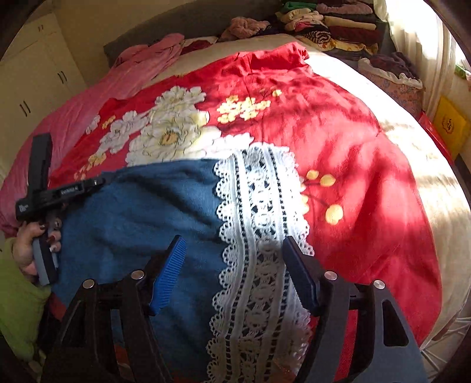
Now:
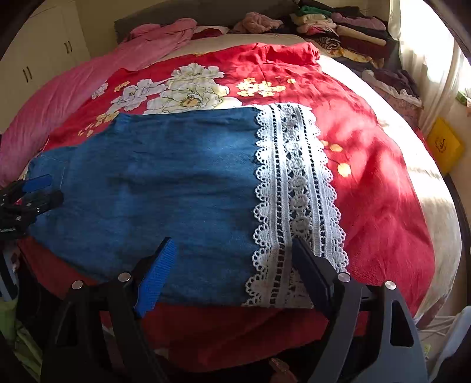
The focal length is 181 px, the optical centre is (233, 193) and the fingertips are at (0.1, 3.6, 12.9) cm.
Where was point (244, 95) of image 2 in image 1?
[224, 120]
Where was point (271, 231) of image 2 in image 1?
[230, 297]
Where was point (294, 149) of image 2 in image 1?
[262, 201]
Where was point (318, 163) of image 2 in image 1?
[292, 215]
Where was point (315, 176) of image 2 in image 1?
[287, 234]
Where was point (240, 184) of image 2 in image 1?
[206, 247]
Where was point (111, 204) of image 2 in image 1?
[97, 266]
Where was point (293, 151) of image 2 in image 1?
[260, 204]
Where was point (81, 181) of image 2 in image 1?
[75, 237]
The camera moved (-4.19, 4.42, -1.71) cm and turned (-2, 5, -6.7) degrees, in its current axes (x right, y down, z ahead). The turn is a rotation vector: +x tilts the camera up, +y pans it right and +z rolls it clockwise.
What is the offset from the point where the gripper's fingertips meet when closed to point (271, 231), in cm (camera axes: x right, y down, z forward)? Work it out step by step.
Same point in image 1: (230, 297)
Lens distortion: too large to triangulate
Depth by eye ≈ 12.4 cm
Right of the camera = (x - centre x) * depth / focal length = (271 - 233) * 12.4 / 181 = 2.6 cm
Down from the camera = (y - centre y) * depth / focal length = (231 - 193) * 12.4 / 181 = 2.6 cm
From the fingertips = (right, down, depth) - fingertips = (2.6, 2.6, 12.4) - (0.1, 3.6, 12.9) = (2.5, -1.0, -0.5) cm
If I closed now, would that point be between the fingertips? maybe
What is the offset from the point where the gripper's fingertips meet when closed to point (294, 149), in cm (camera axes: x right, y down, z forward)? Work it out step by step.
Same point in image 1: (262, 201)
Lens distortion: small
With the camera's turn undone = (262, 201) rotated by (2, -5, 6.7) degrees = (245, 197)
Shift in x = 245 - 294 = -49 px
Pixels from centre = 245 - 233 = 12 px
Depth = (focal length * move right - pixels from centre * move ahead) / shift = (181 * (-4.19) - 12 * (-1.71)) / (-49) = (-758.39 - (-20.52)) / (-49) = -737.87 / (-49) = 15.1 cm
Right of the camera ≈ 5.4 cm
Down from the camera ≈ -3.9 cm
From the fingertips = (right, down, depth) - fingertips = (5.4, -3.9, 15.1) - (0.1, 3.6, 12.9) = (5.3, -7.5, 2.2) cm
If I closed now, would that point be between the fingertips? no
